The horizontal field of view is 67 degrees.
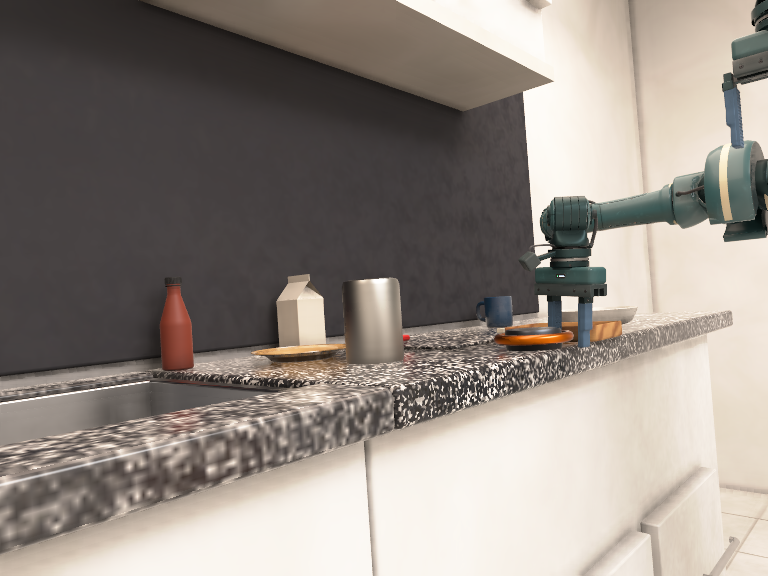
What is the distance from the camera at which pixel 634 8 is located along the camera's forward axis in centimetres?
304.0

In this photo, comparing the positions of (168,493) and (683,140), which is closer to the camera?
(168,493)

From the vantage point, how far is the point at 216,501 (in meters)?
0.519

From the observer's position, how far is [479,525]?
81.1cm

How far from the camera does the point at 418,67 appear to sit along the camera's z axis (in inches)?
57.12

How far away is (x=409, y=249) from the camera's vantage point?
1.578 m

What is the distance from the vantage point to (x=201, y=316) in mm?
1109

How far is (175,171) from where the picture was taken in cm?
109.0

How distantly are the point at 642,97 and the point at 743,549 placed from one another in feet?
7.017

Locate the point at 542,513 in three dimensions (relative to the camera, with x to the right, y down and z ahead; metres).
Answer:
(0.256, 0.364, 0.942)

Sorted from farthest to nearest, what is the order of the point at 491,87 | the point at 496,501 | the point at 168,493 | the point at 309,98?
1. the point at 491,87
2. the point at 309,98
3. the point at 496,501
4. the point at 168,493

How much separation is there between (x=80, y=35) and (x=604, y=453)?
3.967ft

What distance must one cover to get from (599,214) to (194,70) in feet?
2.802

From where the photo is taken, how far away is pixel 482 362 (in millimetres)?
802

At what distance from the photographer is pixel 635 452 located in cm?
125.2

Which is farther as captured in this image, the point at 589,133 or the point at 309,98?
the point at 589,133

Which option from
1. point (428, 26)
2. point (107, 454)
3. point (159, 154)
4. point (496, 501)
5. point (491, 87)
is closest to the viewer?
point (107, 454)

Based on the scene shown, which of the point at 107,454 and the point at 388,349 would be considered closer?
the point at 107,454

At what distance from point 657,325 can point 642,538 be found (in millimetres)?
448

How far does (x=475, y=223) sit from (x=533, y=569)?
3.667 ft

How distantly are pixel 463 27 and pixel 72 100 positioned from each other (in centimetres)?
80.9

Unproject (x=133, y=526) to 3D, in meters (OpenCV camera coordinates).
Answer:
(-0.199, 0.190, 0.464)

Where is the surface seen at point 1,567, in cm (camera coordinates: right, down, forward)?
(-26.1, 19.0, 39.7)
